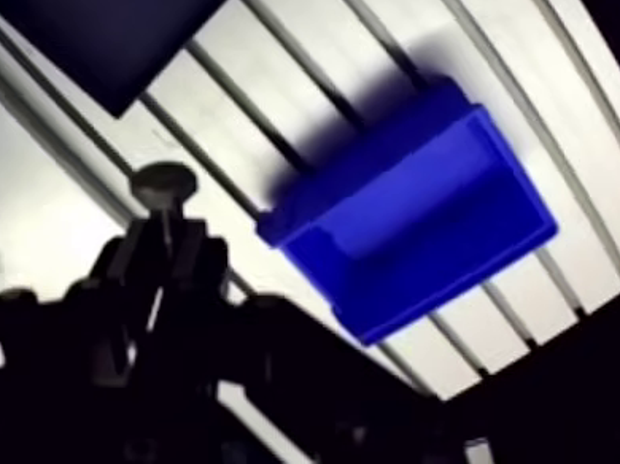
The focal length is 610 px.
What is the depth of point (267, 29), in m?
0.386
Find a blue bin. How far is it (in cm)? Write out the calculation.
Pixel: (420, 213)
Endpoints: (353, 145), (459, 293)
Span in the image = √((459 - 353)² + (293 - 145)²) = 182 px
Physical span ≈ 11.9 cm
Depth = focal length · physical span / span in the image = 610 · 11.9 / 182 = 39.9 cm
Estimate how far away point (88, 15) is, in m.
0.383
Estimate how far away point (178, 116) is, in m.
0.415
